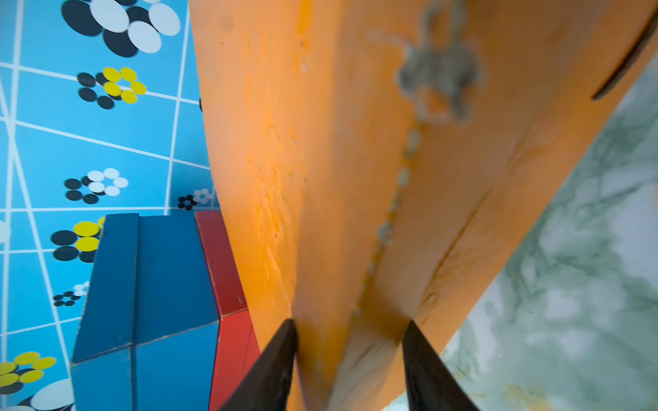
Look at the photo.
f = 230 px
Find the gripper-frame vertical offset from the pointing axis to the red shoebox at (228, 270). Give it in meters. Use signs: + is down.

0.145

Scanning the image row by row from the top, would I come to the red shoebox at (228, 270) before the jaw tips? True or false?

True.

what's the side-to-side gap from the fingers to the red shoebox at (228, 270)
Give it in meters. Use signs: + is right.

-0.167

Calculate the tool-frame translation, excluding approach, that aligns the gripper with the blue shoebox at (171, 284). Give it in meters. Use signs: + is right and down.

-0.222, 0.133

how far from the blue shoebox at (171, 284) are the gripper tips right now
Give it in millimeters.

302

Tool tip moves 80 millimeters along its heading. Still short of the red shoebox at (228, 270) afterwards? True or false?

True.

